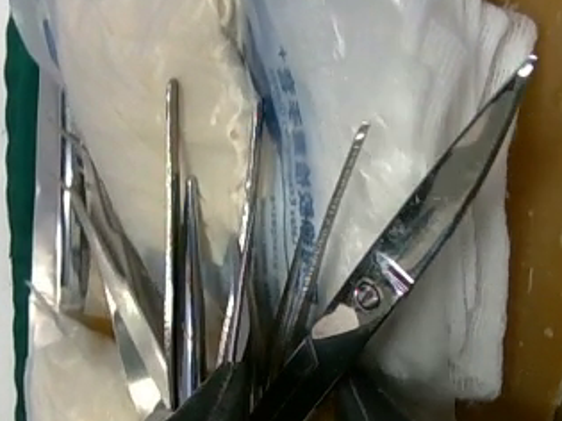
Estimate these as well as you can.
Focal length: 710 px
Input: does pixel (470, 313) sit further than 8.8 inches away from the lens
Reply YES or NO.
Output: NO
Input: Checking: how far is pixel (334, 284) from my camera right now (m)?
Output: Close to 0.133 metres.
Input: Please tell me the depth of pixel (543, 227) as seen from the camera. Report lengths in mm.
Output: That's 115 millimetres.
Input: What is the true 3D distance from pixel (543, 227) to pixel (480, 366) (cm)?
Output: I get 2.6 centimetres.
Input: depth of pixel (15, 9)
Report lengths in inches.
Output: Estimated at 7.9 inches.
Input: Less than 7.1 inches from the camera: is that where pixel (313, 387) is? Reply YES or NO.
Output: YES
